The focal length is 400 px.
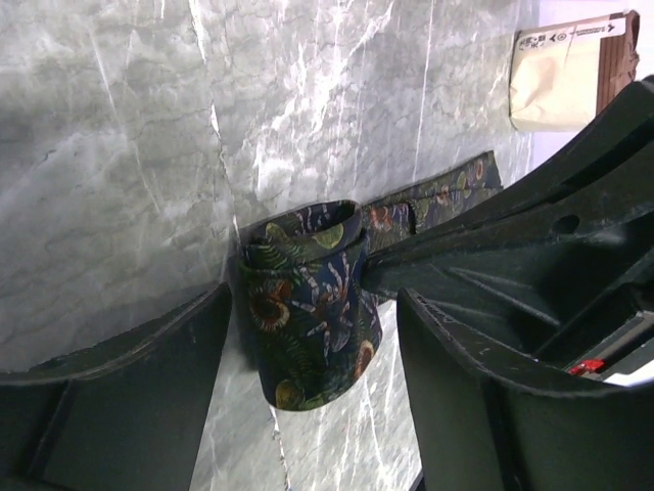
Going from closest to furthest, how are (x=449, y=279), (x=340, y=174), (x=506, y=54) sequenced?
(x=449, y=279) → (x=340, y=174) → (x=506, y=54)

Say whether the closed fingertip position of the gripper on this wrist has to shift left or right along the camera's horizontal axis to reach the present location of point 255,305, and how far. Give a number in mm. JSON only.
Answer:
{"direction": "left", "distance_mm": 20}

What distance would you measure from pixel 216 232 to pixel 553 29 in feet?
1.55

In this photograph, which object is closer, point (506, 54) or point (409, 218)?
point (409, 218)

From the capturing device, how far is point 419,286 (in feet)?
0.54

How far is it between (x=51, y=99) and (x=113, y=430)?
8.4cm

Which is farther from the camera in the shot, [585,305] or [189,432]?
[585,305]

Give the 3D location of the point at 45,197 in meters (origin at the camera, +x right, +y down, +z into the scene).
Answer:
(-0.073, -0.013, 0.104)

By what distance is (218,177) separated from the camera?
14.7cm

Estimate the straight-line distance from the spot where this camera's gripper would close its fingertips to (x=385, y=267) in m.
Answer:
0.03

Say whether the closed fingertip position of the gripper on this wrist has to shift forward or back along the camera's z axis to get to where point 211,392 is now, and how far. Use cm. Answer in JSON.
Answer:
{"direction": "back", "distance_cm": 1.9}

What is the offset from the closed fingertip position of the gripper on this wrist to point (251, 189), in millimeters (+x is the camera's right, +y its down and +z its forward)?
(-24, -41, 11)

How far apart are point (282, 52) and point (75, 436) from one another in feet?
0.51

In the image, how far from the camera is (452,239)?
15.3 centimetres

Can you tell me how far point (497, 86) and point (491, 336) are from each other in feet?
1.12

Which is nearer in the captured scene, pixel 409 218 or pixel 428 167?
pixel 409 218

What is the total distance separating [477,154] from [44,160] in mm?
367

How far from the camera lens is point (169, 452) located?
0.10m

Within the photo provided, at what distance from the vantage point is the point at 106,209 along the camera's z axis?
0.12 m

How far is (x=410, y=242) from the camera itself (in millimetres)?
164

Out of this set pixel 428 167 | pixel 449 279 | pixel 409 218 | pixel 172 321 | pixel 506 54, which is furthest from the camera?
pixel 506 54

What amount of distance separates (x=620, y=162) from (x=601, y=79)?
365 millimetres

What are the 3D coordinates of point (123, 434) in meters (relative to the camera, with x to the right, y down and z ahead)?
(-0.039, 0.035, 0.075)

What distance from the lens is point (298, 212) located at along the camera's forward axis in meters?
0.18

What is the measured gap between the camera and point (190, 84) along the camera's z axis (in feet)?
0.44

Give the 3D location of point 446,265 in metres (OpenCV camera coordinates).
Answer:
(0.047, 0.007, 0.155)

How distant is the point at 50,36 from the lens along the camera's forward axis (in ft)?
0.33
